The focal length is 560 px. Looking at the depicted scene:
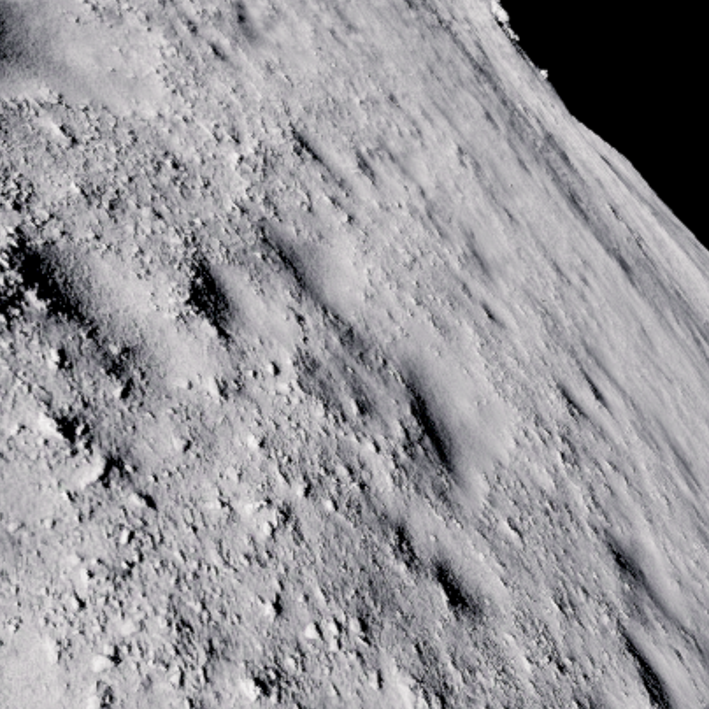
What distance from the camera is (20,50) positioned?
12.9 feet

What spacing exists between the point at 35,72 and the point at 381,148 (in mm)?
4923

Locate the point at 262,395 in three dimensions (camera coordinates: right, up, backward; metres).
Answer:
(-0.55, -0.25, -3.23)

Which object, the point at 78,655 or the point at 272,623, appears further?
the point at 272,623

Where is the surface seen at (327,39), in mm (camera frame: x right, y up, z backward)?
(-496, 4867, -9396)

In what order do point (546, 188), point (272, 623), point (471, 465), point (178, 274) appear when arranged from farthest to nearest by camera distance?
point (546, 188) → point (471, 465) → point (178, 274) → point (272, 623)

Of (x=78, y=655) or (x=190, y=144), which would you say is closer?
(x=78, y=655)

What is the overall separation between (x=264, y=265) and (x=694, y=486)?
6934mm

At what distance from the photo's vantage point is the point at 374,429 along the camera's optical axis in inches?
150

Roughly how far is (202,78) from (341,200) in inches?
69.2

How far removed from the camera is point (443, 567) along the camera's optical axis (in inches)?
131

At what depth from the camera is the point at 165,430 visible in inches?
101

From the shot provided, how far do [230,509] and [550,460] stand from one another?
378 centimetres

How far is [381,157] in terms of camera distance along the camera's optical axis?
7.78m

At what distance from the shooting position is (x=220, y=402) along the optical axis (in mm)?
2948

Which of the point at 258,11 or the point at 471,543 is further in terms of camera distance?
the point at 258,11

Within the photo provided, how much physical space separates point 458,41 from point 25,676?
2177 centimetres

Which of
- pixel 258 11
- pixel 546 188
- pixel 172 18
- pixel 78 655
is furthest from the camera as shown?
pixel 546 188

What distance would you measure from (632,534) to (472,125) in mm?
9712

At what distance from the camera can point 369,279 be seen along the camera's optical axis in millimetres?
5275

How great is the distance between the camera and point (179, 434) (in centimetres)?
261

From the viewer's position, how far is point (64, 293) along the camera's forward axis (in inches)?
106

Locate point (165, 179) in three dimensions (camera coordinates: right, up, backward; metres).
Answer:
(-1.38, 1.25, -4.10)
